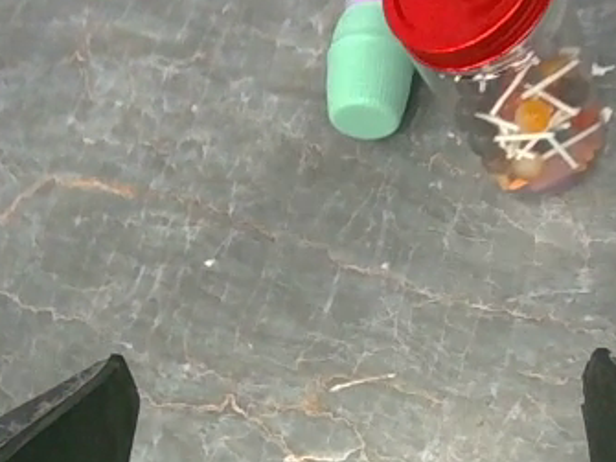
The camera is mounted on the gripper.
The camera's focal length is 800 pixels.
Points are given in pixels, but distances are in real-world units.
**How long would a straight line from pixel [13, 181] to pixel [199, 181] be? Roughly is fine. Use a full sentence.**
The Euclidean distance from pixel [13, 181] to pixel [199, 181] measures 15 cm.

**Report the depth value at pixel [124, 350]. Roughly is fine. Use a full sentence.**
Relative to the camera, pixel [124, 350] sits at a depth of 45 cm.

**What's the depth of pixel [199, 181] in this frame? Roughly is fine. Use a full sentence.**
The distance between the camera and pixel [199, 181] comes out to 47 cm.

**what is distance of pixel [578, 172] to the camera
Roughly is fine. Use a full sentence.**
Pixel [578, 172] is at a depth of 36 cm.

